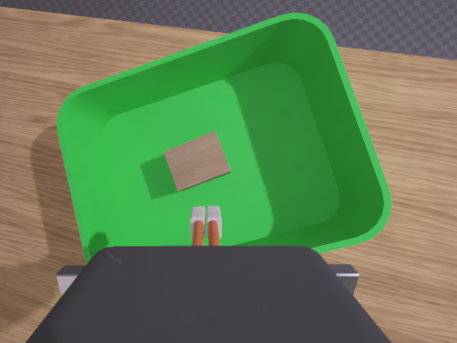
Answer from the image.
Q: to reach the bin at column 263, row 134 the gripper should move how much each direction in its frame
(Unit: m) Round it.
A: Right by 0.08 metres, up by 0.04 metres, forward by 0.16 metres.
Q: Project the fingertip-to-block at column 197, row 161 vector onto the approach axis: how long is it in m? Round it.
A: About 0.12 metres.
Q: For the fingers to point straight at the block at column 197, row 161, how much horizontal and vertical travel is needed in m? Round it.
A: Left by 0.01 metres, up by 0.01 metres.
Q: left/right + up/down from the tool axis to the point at column 60, row 126
(Unit: m) Round it.
A: Left by 0.17 metres, up by 0.05 metres.
Q: Does the point at column 415, row 306 sit on the left-hand side of the gripper in this picture? (yes/no)
A: No.
Q: Operator check: the point at column 304, row 37 left or right of TCP?
A: Right.
Q: how far forward must the claw go to be level with the point at column 60, row 126
(Unit: m) Round it.
A: About 0.11 metres.
Q: In the direction the gripper is pointing, how far off is the point at column 415, row 306 in m? Round it.
A: About 0.07 metres.
